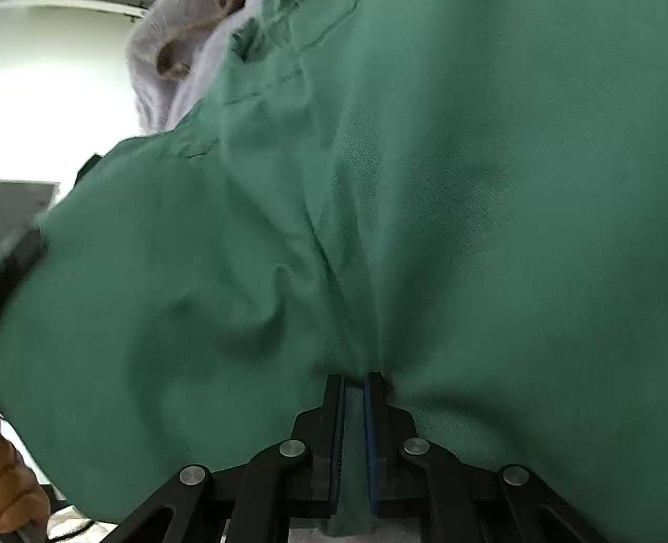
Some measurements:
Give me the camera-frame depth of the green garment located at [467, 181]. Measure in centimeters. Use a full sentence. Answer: Relative to the camera, the green garment located at [467, 181] sits at a depth of 8.4cm.
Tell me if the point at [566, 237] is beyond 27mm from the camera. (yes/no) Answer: yes
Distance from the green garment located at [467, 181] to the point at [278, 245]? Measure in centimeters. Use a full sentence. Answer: Between the point at [278, 245] and the green garment located at [467, 181], the distance is 8.6cm.
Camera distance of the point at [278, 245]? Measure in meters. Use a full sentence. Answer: Relative to the camera, the point at [278, 245] sits at a depth of 0.143m.
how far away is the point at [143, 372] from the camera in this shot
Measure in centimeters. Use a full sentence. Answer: The range from the camera to the point at [143, 372] is 13.3cm.
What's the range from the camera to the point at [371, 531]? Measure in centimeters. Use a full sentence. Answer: In camera coordinates, the point at [371, 531] has a depth of 9.2cm.
